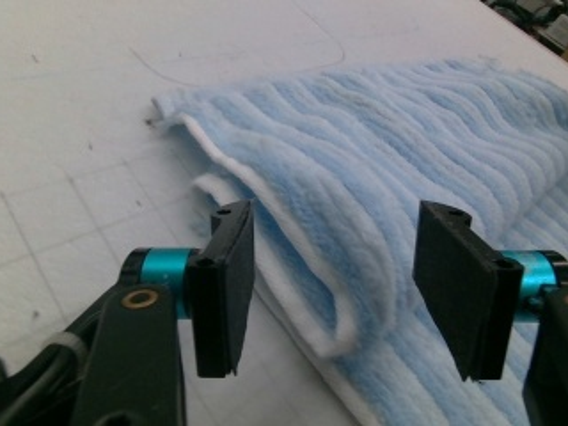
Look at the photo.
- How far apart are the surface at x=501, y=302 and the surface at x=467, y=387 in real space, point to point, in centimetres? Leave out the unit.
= 8.6
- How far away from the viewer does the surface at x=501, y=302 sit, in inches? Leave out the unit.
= 2.6
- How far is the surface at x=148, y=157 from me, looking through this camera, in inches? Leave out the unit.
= 6.1
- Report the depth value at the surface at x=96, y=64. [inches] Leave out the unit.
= 7.1
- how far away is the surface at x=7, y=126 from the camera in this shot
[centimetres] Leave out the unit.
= 14.3
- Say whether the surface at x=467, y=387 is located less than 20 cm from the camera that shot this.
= yes
